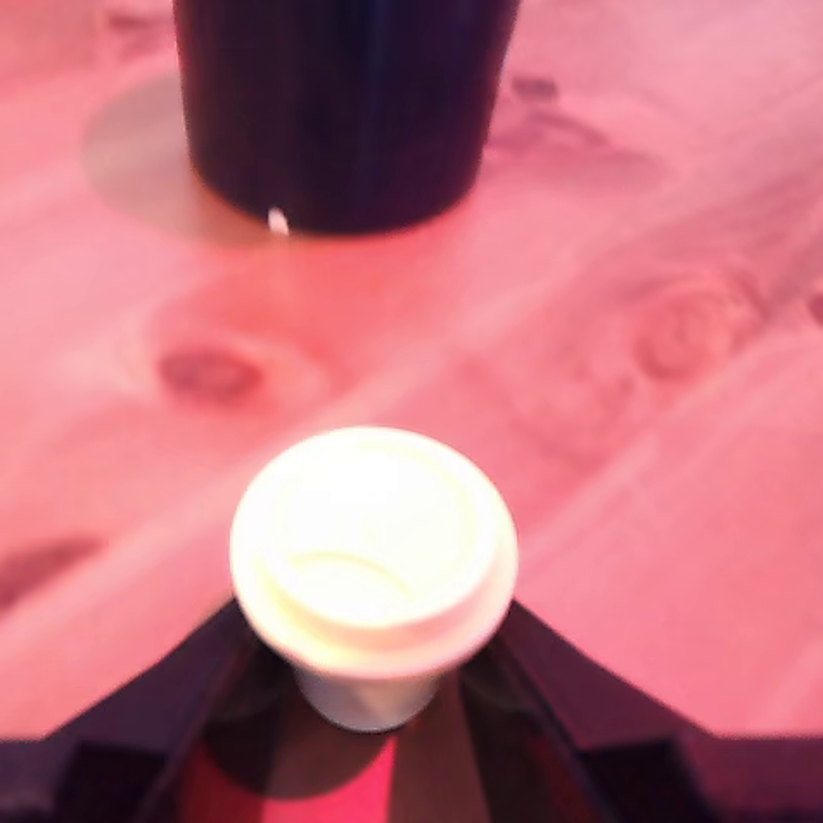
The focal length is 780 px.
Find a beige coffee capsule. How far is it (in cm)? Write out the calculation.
Pixel: (374, 554)
Opposite edges: (289, 449), (458, 665)
Span in the image = √((458 - 289)² + (665 - 449)²) = 274 px
Actual span ≈ 3.4 cm
Distance = focal length · actual span / span in the image = 780 · 3.4 / 274 = 9.7 cm
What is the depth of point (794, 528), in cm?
15.4
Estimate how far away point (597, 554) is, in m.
0.148
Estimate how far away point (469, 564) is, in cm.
9.3
